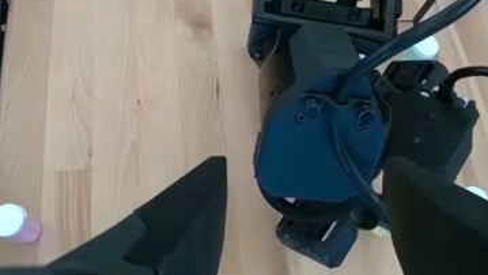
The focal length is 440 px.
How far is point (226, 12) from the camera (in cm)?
55.8
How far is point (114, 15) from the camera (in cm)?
53.3
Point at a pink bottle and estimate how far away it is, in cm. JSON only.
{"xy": [14, 226], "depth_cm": 36.0}
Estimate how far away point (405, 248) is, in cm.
9.3
